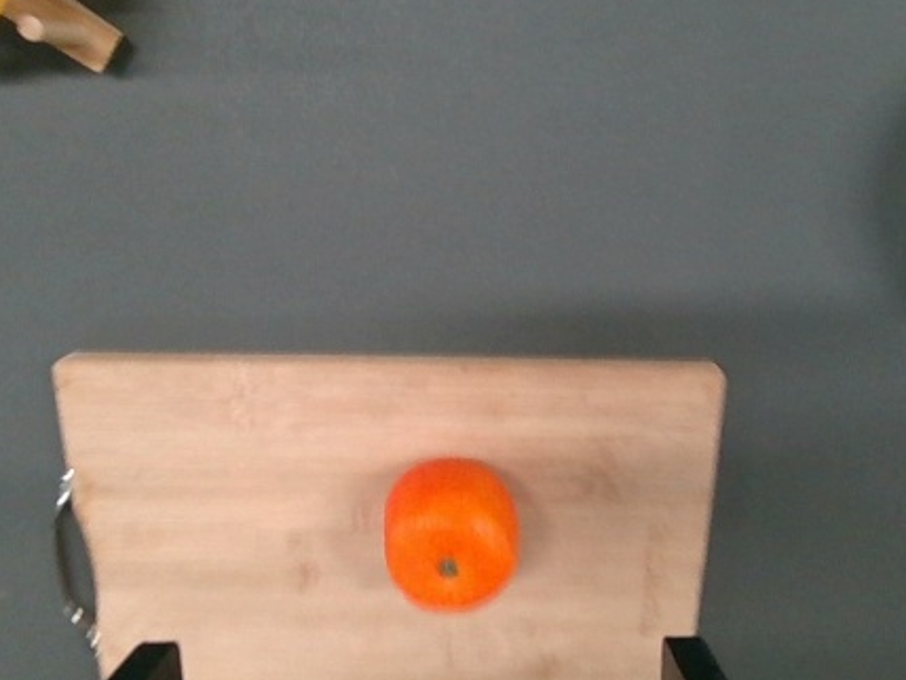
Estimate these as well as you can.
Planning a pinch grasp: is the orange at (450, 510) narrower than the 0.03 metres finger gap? no
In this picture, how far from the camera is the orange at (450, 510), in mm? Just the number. 372
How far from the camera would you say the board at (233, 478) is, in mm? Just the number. 419
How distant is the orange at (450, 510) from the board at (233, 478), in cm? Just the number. 12.2
